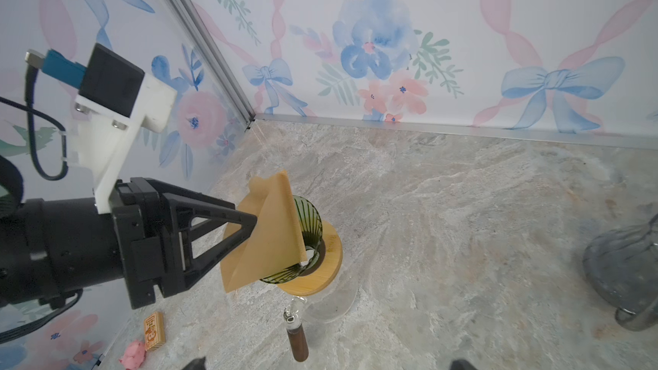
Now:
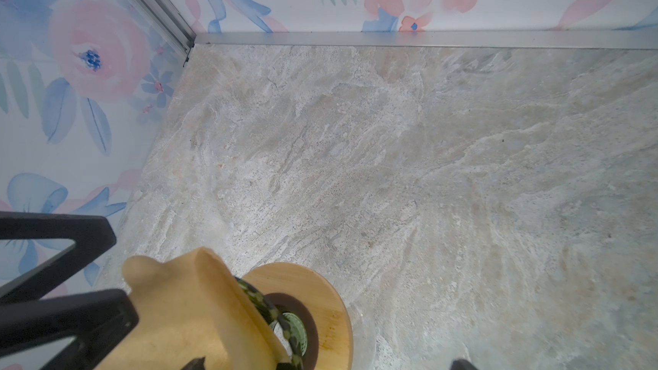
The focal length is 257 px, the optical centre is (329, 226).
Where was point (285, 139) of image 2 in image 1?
[310, 175]
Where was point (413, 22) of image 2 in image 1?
[393, 117]
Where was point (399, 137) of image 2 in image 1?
[380, 177]
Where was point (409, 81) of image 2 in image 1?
[387, 147]
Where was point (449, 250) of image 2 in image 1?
[406, 239]
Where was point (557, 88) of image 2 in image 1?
[469, 155]
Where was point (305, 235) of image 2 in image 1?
hidden
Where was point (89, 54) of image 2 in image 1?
[193, 119]
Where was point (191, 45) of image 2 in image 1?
[251, 119]
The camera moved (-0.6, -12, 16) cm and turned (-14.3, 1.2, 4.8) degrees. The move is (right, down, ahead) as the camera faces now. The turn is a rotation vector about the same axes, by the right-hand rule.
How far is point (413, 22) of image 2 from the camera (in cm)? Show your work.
Match in image 1: (393, 117)
Lens distortion: small, but non-square pixels can throw off triangulation
Depth: about 34.5 cm
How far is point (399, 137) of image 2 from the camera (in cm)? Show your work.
Match in image 1: (380, 177)
Lens distortion: small
With the camera's turn undone = (380, 177) rotated by (14.3, -1.2, -4.8) degrees = (371, 102)
Disparity in y = 102 - 137 = -35 px
Pixels from centre = 102 - 226 = -124 px
Depth = (focal length * move down - pixels from centre * move ahead) / disparity = (257 * (-12) - (-124) * 16) / (-35) = (-3084 - (-1984)) / (-35) = -1100 / (-35) = 31.4 cm
